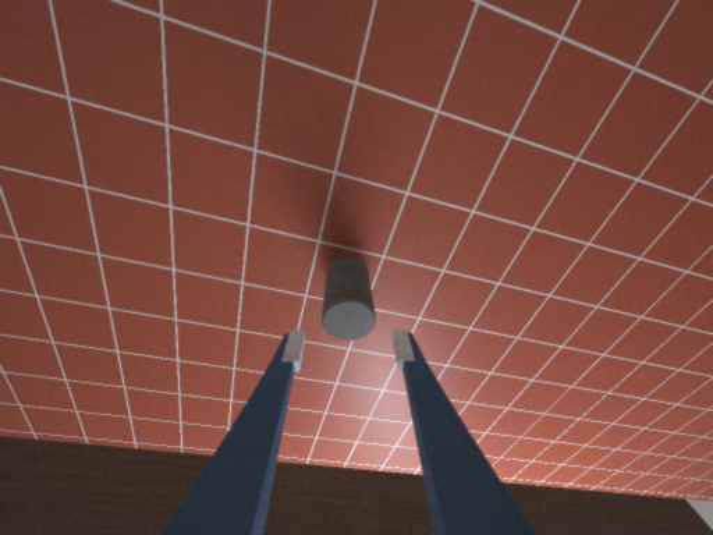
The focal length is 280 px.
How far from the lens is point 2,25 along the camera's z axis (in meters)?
0.120

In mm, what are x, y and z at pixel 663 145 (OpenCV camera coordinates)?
(175, -69, 158)

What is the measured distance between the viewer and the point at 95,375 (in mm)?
230

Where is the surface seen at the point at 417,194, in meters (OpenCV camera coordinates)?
(0.036, -0.044, 0.166)

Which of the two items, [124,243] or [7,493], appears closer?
[124,243]

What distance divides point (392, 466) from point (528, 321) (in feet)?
0.782

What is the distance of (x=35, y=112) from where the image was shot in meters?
0.137

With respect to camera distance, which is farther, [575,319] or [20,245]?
[575,319]

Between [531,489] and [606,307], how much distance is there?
90.36 inches

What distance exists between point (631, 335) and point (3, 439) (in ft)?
7.372

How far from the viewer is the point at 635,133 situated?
0.505 ft

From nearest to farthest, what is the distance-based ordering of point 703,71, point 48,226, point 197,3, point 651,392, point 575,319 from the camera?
point 197,3 → point 703,71 → point 48,226 → point 575,319 → point 651,392

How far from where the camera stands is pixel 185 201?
0.162 metres

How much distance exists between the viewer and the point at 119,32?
123 millimetres

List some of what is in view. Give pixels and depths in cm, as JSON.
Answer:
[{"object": "cylinder", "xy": [348, 300], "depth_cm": 14.3}]

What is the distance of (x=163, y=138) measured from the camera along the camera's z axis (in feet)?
0.475

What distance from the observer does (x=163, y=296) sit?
19.4cm

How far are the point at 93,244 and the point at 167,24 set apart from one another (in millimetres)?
133
